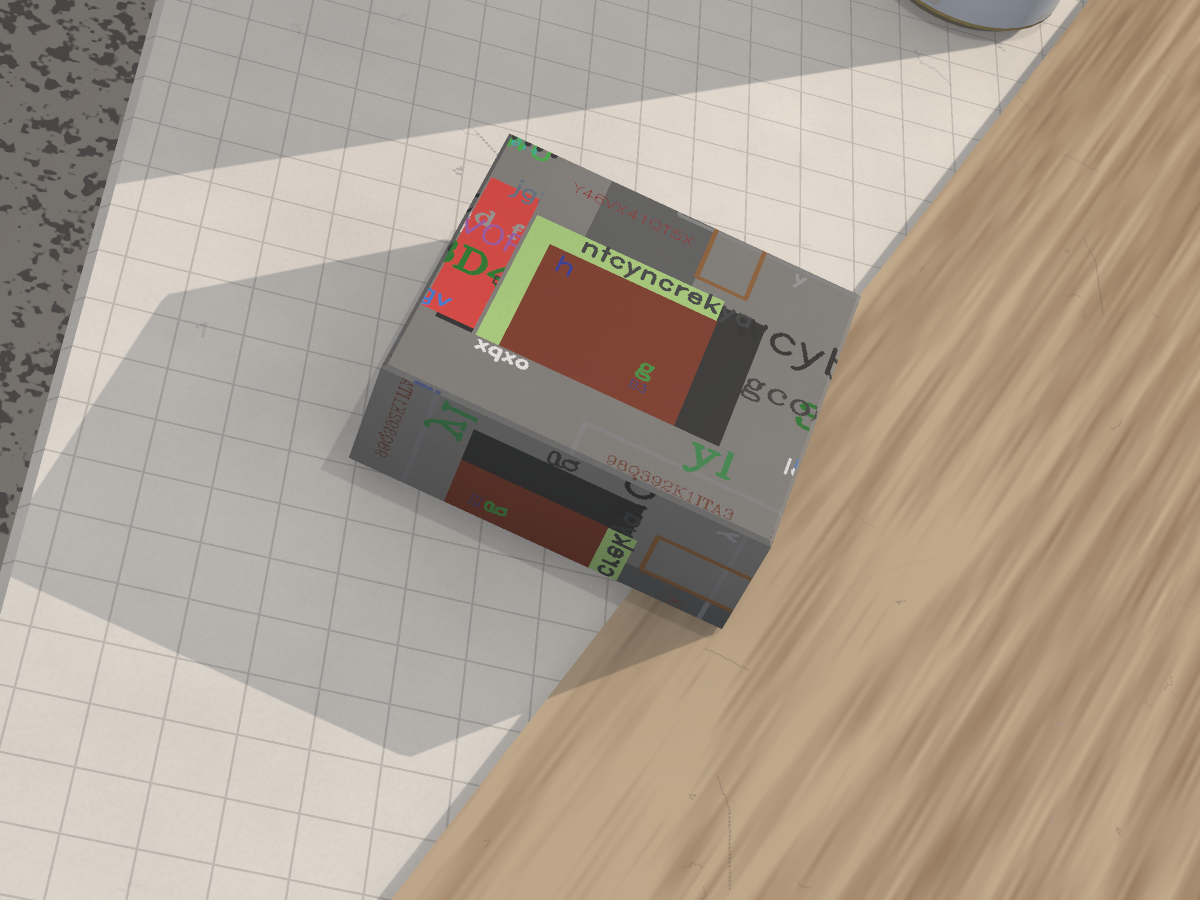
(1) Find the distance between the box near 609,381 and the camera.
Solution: about 453 mm
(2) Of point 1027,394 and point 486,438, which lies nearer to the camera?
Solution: point 486,438
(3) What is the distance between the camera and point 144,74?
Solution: about 510 mm
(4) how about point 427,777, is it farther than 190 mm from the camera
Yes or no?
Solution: yes
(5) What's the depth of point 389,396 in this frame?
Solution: about 444 mm
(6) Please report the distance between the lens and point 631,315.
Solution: about 465 mm
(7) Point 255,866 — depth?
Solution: about 405 mm
